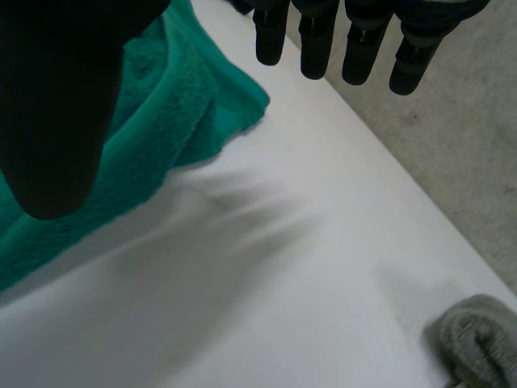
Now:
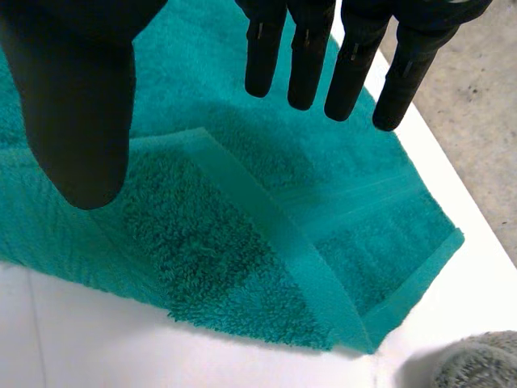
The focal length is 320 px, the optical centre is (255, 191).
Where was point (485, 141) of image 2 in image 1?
[429, 153]
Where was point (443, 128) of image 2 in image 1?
[397, 146]
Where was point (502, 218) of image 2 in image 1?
[453, 209]
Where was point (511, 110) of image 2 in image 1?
[443, 129]
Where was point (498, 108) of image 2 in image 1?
[433, 128]
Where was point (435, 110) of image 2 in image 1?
[388, 133]
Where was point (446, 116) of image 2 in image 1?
[397, 138]
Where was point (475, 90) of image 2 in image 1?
[415, 116]
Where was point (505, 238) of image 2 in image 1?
[458, 224]
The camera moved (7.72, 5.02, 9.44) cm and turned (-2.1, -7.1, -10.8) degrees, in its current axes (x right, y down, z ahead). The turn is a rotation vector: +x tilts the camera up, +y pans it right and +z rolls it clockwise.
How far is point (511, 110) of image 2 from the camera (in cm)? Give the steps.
Match in image 1: (443, 129)
Lens distortion: small
Without the rotation = (443, 129) rotated by (2.1, 7.1, 10.8) degrees = (513, 155)
Disparity in y = 155 − 110 = 45 px
Pixels from centre = 155 − 191 = -36 px
Depth = (focal length × move down − pixels from centre × move ahead) / disparity = (320 × 5.02 − (-36) × 9.44) / 45 = (1606.4 − (-339.84)) / 45 = 1946.24 / 45 = 43.2 cm
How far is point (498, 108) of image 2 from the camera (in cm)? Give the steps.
Match in image 1: (433, 128)
Lens distortion: small
Without the rotation = (433, 128) rotated by (2.1, 7.1, 10.8) degrees = (501, 152)
Disparity in y = 152 − 108 = 44 px
Pixels from centre = 152 − 191 = -39 px
Depth = (focal length × move down − pixels from centre × move ahead) / disparity = (320 × 5.02 − (-39) × 9.44) / 44 = (1606.4 − (-368.16)) / 44 = 1974.56 / 44 = 44.9 cm
